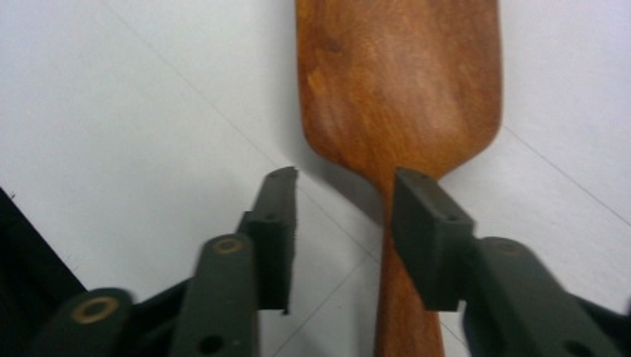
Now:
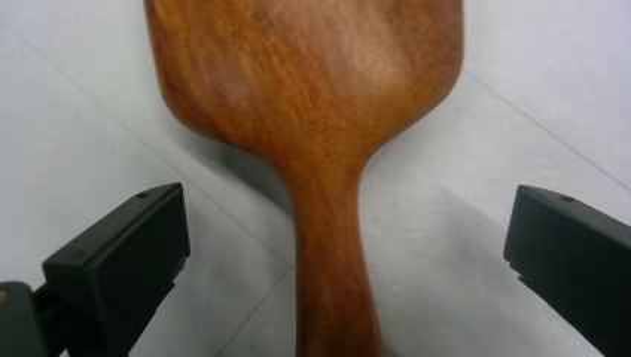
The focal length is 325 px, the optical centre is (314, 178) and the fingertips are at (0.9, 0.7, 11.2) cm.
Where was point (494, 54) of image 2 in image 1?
[523, 112]
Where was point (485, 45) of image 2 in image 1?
[517, 106]
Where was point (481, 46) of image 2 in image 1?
[513, 107]
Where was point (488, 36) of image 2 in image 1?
[519, 99]
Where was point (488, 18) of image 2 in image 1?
[520, 86]
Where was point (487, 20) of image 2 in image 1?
[519, 87]
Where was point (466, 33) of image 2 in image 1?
[504, 103]
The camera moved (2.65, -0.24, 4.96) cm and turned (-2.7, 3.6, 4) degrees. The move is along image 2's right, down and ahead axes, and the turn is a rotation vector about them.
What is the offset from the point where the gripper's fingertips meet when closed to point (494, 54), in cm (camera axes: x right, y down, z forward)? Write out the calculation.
Same point in image 1: (523, 112)
Lens distortion: small
With the camera's turn undone = (523, 112) rotated by (2.7, -3.6, -4) degrees = (492, 85)
Disparity in y = 85 - 54 = 31 px
Pixels from centre = 85 - 178 = -93 px
Depth = (focal length * move down - pixels from centre * move ahead) / disparity = (325 * (-0.24) - (-93) * 4.96) / 31 = (-78 - (-461.28)) / 31 = 383.28 / 31 = 12.4 cm
Right of the camera = (x - centre x) * depth / focal length = (494 - 314) * 12.4 / 325 = 6.9 cm
Down from the camera = (y - centre y) * depth / focal length = (54 - 178) * 12.4 / 325 = -4.7 cm
From the fingertips = (right, down, depth) - fingertips = (6.9, -4.7, 12.4) - (0.9, 0.7, 11.2) = (6.0, -5.4, 1.2) cm
Between the fingers? no
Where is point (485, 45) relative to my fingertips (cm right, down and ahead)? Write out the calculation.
Same point in image 1: (517, 106)
Lens distortion: small
With the camera's turn undone = (517, 106) rotated by (2.7, -3.6, -4) degrees = (486, 80)
Disparity in y = 80 - 45 = 35 px
Pixels from centre = 80 - 178 = -98 px
Depth = (focal length * move down - pixels from centre * move ahead) / disparity = (325 * (-0.24) - (-98) * 4.96) / 35 = (-78 - (-486.08)) / 35 = 408.08 / 35 = 11.7 cm
Right of the camera = (x - centre x) * depth / focal length = (485 - 314) * 11.7 / 325 = 6.2 cm
Down from the camera = (y - centre y) * depth / focal length = (45 - 178) * 11.7 / 325 = -4.8 cm
From the fingertips = (right, down, depth) - fingertips = (6.2, -4.8, 11.7) - (0.9, 0.7, 11.2) = (5.3, -5.5, 0.5) cm
Between the fingers? no
